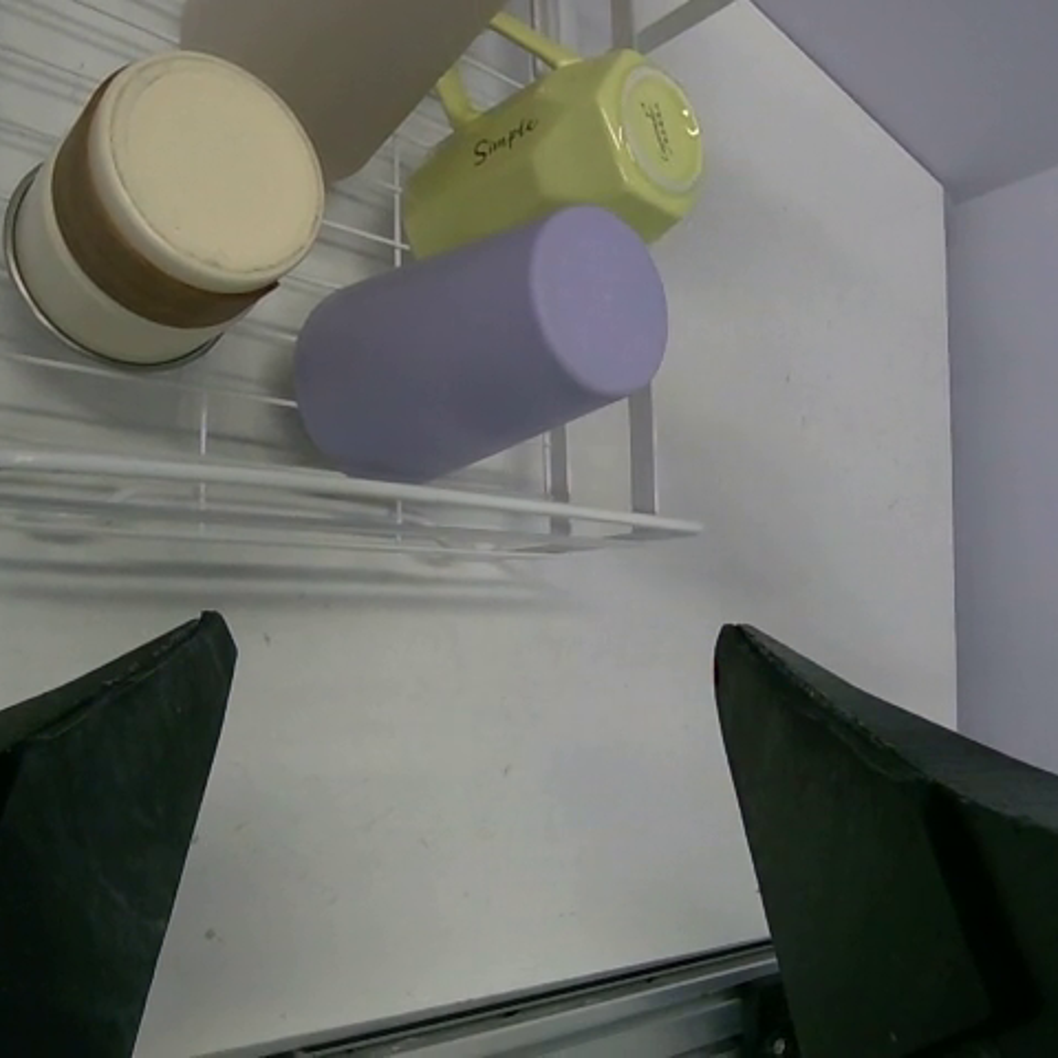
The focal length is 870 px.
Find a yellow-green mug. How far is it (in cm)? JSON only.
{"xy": [602, 133], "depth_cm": 30.3}
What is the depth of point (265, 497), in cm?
37.4
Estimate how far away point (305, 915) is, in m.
0.368
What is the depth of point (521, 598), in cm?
46.3
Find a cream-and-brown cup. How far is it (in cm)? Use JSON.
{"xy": [177, 199], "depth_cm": 22.6}
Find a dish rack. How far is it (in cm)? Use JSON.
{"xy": [206, 479], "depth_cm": 21.6}
